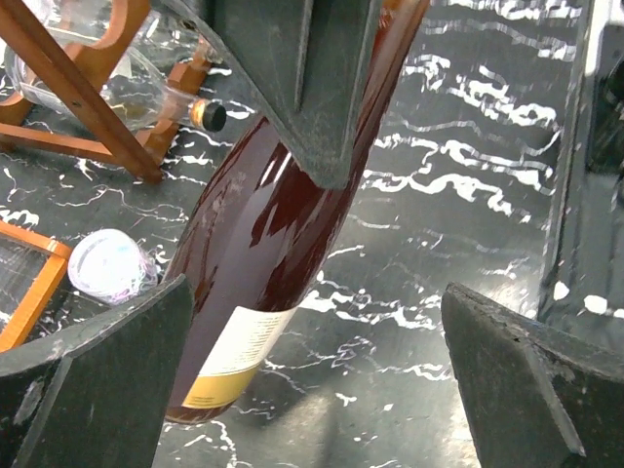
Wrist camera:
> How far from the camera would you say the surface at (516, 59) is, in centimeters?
46.3
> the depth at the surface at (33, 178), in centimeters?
48.2
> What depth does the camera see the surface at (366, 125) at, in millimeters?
177
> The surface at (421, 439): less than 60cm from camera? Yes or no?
Yes.
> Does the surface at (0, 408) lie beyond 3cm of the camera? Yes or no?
Yes.
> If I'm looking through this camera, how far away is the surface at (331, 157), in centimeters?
16.7
